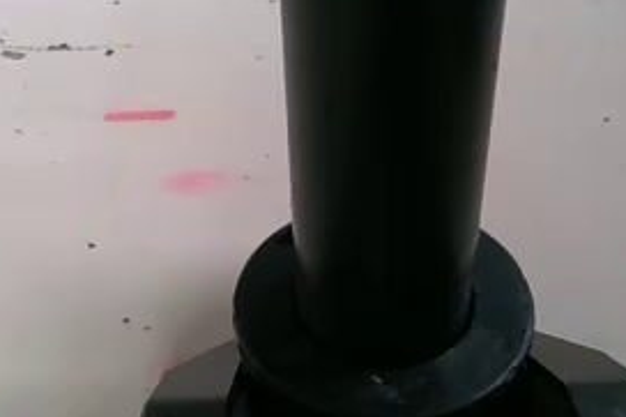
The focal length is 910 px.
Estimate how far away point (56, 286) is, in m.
0.122
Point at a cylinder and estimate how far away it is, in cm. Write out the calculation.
Location: (383, 169)
Edge pixels: (284, 43), (498, 43)
Apparent span = 498 - 284 = 214 px
Physical span: about 1.6 cm
Depth = focal length * physical span / apparent span = 910 * 1.6 / 214 = 6.8 cm
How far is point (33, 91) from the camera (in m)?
0.153
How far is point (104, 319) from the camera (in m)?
0.117
